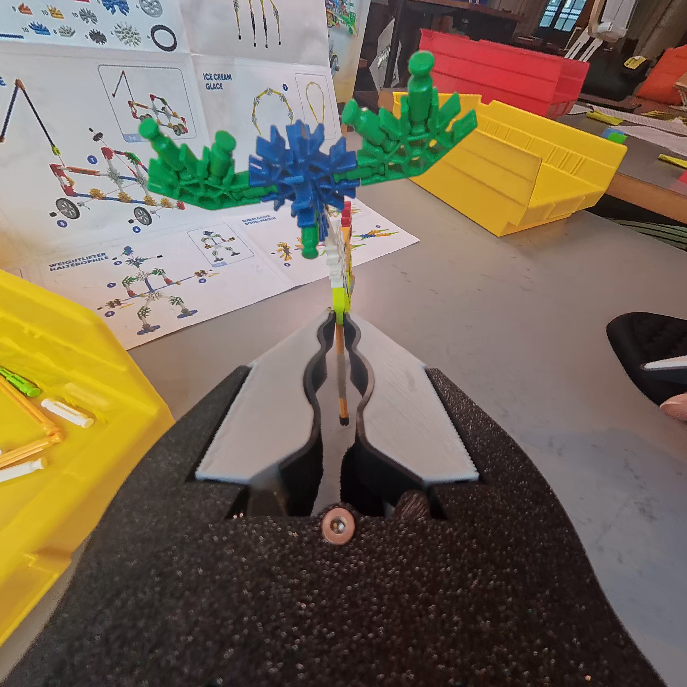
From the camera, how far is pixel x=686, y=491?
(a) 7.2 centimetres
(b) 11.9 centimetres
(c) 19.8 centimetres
(c)
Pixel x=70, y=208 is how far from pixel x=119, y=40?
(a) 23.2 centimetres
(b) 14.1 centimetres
(b)
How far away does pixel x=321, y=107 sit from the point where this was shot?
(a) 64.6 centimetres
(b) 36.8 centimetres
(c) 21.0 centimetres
(b)
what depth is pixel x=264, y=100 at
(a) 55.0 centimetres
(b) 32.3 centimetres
(b)
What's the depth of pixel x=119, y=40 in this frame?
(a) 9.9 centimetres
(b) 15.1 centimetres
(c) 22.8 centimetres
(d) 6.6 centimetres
(c)
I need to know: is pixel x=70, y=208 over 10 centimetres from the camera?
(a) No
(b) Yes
(b)
